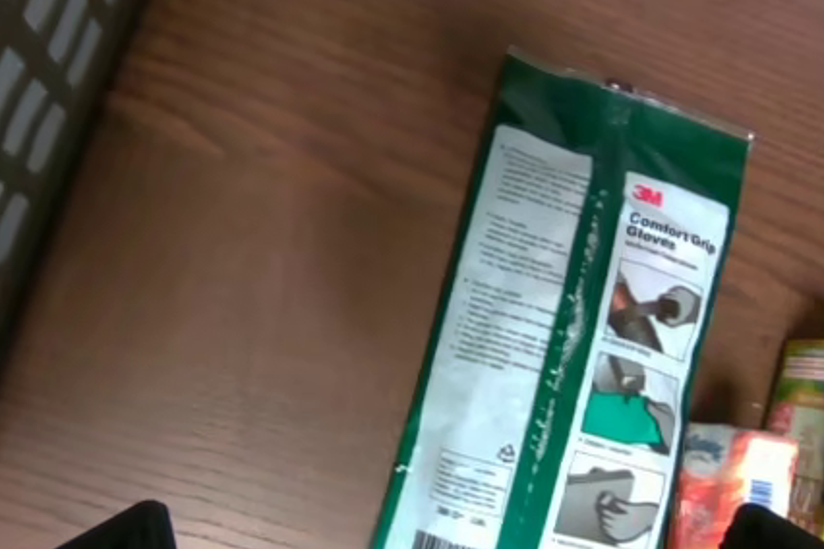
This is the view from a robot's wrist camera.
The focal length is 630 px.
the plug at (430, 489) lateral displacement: Not in view
